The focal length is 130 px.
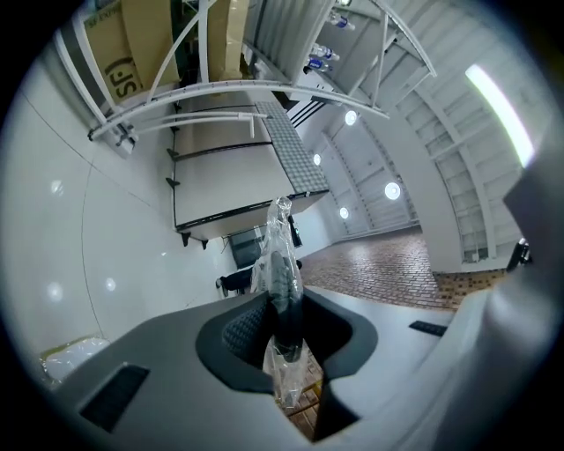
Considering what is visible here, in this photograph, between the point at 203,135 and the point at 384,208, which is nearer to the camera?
the point at 203,135

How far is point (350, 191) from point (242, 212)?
5.829 metres

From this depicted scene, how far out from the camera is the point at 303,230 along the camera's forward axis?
6.341 m

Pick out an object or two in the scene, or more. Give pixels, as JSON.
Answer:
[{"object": "dark slipper", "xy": [279, 272]}]

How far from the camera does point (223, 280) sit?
6.652 ft

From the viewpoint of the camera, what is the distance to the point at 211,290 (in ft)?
5.015

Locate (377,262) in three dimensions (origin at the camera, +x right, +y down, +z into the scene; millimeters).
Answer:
(1847, 799, 2242)

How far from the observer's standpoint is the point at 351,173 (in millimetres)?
5477

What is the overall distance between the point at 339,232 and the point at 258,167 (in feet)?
20.940

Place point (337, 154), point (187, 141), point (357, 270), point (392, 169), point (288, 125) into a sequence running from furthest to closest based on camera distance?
point (337, 154) > point (392, 169) > point (357, 270) > point (288, 125) > point (187, 141)

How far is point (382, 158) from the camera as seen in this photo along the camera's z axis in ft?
12.262

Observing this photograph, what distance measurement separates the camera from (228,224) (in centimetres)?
148.6

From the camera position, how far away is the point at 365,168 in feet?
15.534

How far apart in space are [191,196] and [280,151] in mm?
1208

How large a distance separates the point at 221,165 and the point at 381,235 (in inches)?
201.88

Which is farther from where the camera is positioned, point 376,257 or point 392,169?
point 392,169

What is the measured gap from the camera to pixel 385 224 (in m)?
4.623

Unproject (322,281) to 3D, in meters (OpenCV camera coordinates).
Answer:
(0.788, 1.213, 2.541)
